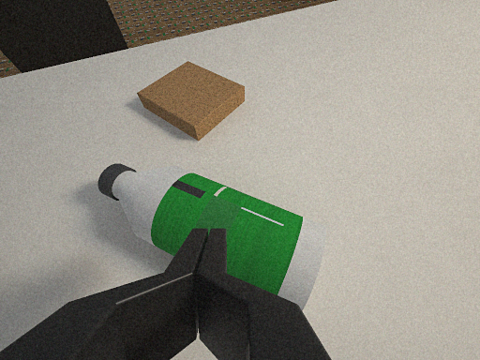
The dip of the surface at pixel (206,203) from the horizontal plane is 6°.
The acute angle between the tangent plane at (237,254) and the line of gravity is 59°.
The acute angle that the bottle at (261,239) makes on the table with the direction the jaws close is 25°.
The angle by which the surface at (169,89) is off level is 0°.
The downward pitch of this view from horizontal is 58°.
